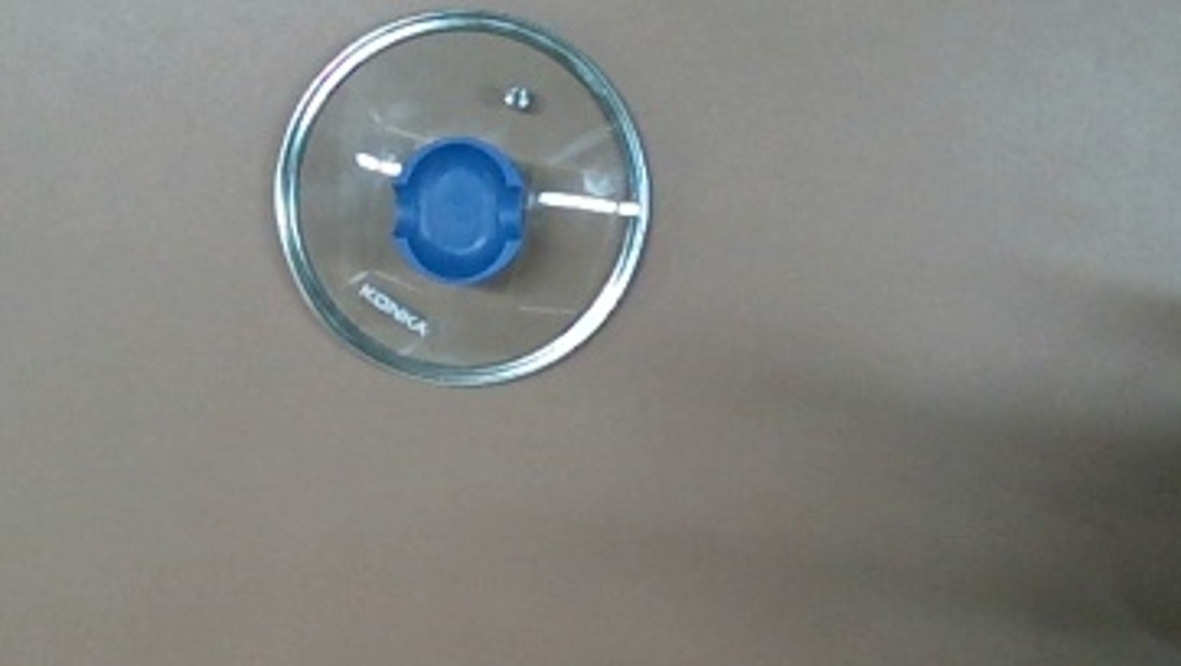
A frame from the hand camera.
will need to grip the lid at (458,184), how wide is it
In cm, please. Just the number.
17.1

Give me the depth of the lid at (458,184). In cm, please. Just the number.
53.0

